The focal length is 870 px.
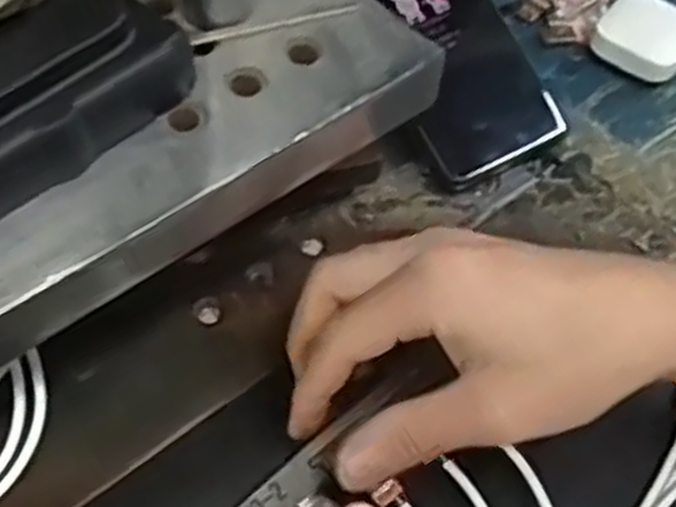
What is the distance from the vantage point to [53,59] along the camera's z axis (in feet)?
0.836

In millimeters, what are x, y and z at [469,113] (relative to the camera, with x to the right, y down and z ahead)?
(64, -67, 438)

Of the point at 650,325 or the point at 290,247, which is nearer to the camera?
the point at 650,325

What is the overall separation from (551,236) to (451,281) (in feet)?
0.479

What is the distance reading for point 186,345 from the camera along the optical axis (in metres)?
0.374

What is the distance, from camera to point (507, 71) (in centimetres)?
45.4

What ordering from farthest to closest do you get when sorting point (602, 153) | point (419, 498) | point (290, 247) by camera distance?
point (602, 153) → point (290, 247) → point (419, 498)

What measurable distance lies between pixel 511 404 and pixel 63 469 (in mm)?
175

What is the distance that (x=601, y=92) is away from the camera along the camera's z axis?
1.582 ft

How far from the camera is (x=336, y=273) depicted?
1.127ft

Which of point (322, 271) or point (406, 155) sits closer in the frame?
point (322, 271)

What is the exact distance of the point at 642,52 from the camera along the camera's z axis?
0.481 metres

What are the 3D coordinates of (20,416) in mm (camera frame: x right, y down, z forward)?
(-119, 61, 313)

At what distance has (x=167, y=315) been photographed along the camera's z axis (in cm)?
38.0

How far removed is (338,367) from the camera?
0.318 metres

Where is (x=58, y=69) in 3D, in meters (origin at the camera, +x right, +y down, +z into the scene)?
(-0.082, -0.053, 0.254)

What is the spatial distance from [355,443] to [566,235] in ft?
0.569

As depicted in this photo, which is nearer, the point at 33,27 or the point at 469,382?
the point at 33,27

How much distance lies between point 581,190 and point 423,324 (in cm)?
17.5

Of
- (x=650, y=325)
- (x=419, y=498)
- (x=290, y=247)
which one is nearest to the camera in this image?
(x=650, y=325)

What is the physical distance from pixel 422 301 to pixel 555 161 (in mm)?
184

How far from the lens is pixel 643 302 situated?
0.963ft

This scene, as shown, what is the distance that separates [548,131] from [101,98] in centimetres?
26.9
